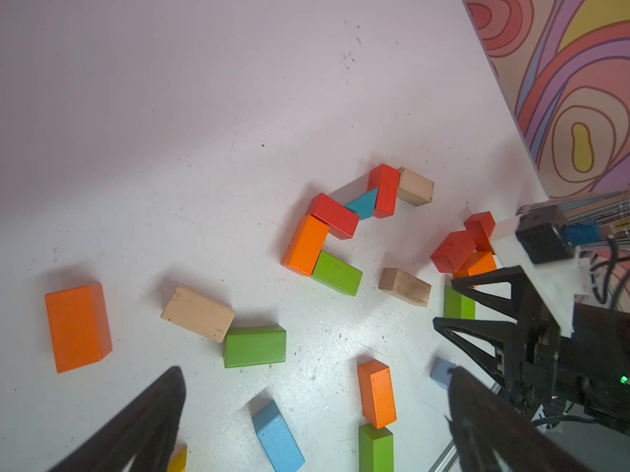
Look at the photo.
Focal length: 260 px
Relative to the hand, does the light blue brick located at (275, 436) fall on the left or right? Use a full sentence.
To reach the light blue brick located at (275, 436), the hand has to go left.

What's the fingertip-to-target distance if the target is the orange brick located at (78, 323)? Answer in centimetres. Use a full sentence.
The Euclidean distance from the gripper fingertips to the orange brick located at (78, 323) is 22.3 cm.

Estimate the camera's range to the light blue brick located at (275, 436). Answer in centimetres. Use a full sentence.
The camera is separated from the light blue brick located at (275, 436) by 26.0 cm.

